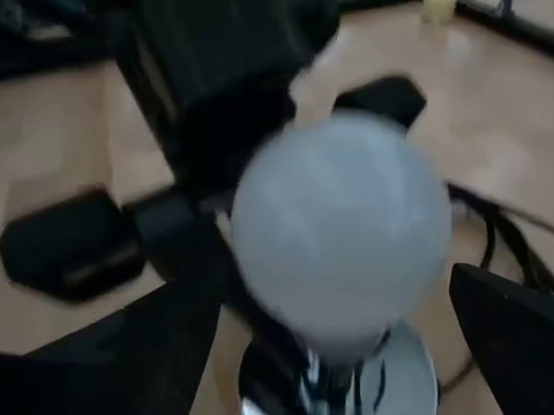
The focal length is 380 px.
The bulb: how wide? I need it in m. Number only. 0.056
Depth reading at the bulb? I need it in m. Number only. 0.088
